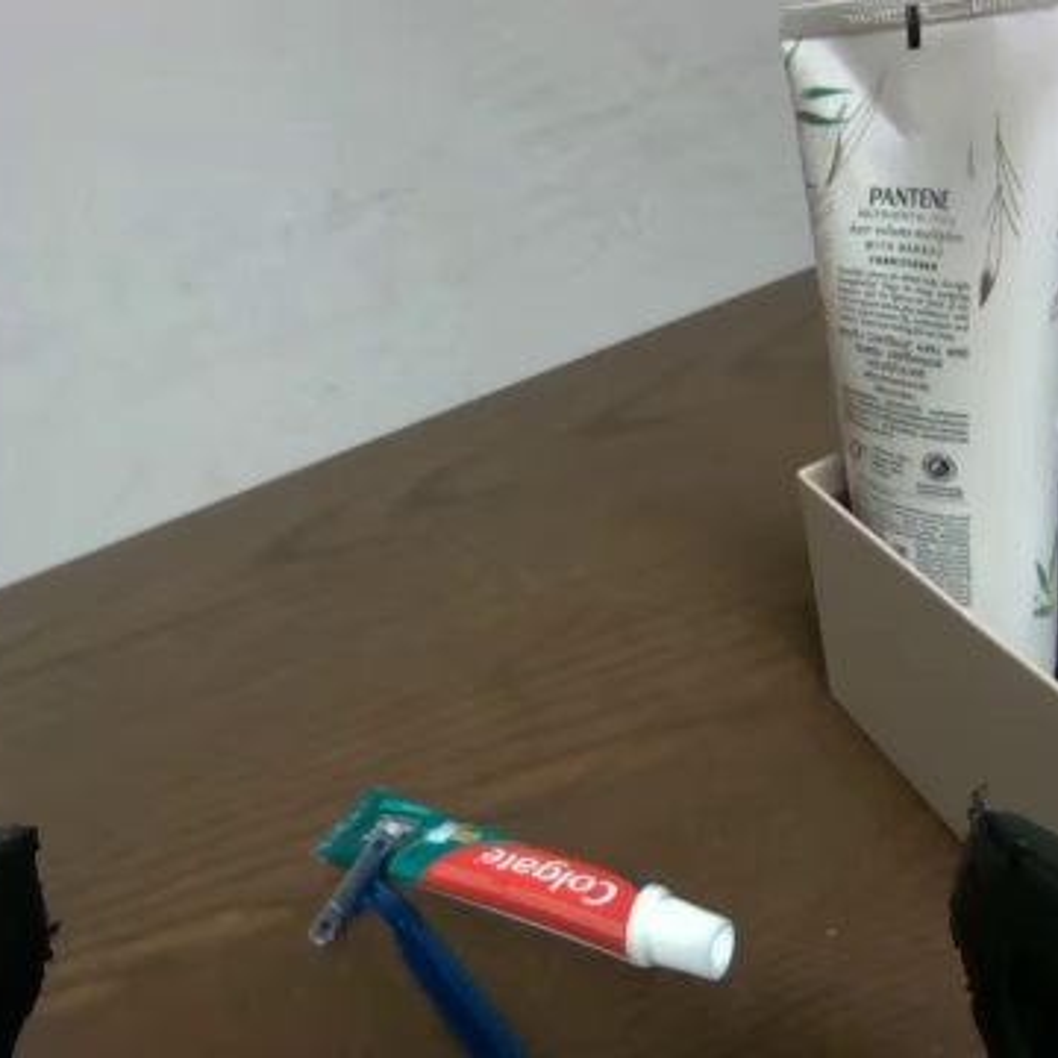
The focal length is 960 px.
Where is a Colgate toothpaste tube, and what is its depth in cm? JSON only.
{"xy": [456, 862], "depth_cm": 29.5}
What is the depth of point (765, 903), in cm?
27.2
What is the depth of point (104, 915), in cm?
34.5
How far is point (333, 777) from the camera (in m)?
0.370
